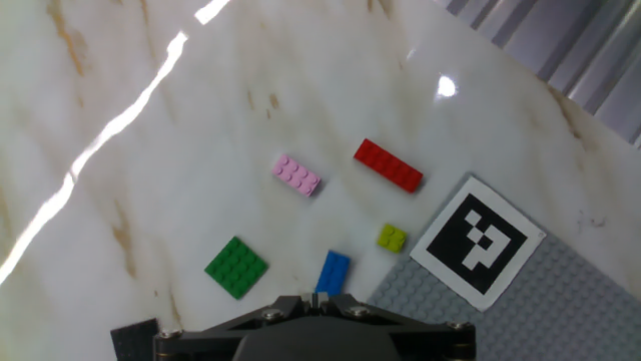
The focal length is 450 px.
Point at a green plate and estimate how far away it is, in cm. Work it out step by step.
Position in the image: (237, 266)
Edge pixels: (221, 285), (252, 251)
Span in pixels = sqrt((252 - 221)^2 + (285 - 251)^2) = 46 px
Real span ≈ 3.2 cm
Depth = focal length * real span / span in pixels = 450 * 3.2 / 46 = 31.3 cm
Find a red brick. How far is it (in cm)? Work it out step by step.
Position in the image: (387, 164)
Edge pixels: (359, 147), (418, 185)
Span in pixels = sqrt((418 - 359)^2 + (185 - 147)^2) = 70 px
Real span ≈ 4.9 cm
Depth = focal length * real span / span in pixels = 450 * 4.9 / 70 = 31.5 cm
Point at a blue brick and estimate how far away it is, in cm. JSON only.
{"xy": [333, 273], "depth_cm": 31.3}
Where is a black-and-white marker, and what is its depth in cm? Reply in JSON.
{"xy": [477, 242], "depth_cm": 31.7}
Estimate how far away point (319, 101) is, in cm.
32.5
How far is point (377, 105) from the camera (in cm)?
32.5
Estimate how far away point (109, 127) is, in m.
0.325
